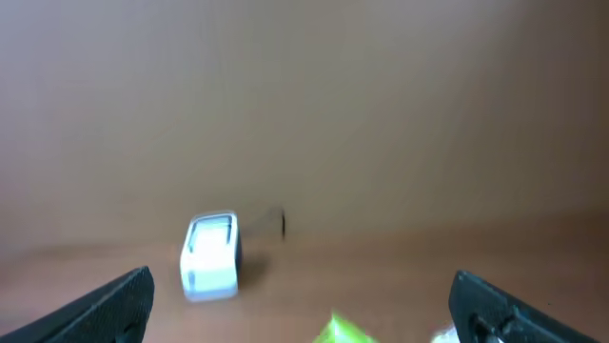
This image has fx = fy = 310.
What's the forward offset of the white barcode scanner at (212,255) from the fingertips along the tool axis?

Approx. 0.320 m.

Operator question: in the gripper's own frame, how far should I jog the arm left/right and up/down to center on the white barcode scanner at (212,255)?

0.145 m left and 0.258 m down.

